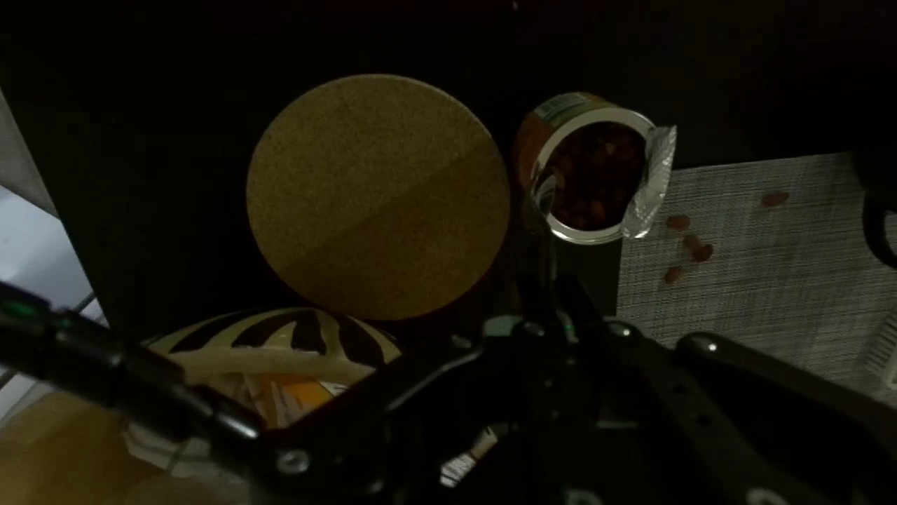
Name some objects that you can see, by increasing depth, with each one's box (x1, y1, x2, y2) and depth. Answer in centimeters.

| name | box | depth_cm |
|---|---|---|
| open nut can | [513, 93, 676, 245] | 31.9 |
| round cork trivet | [247, 75, 509, 320] | 35.4 |
| peanut | [761, 192, 790, 208] | 39.2 |
| peanut | [666, 215, 690, 231] | 39.2 |
| gray woven placemat | [617, 154, 897, 405] | 42.5 |

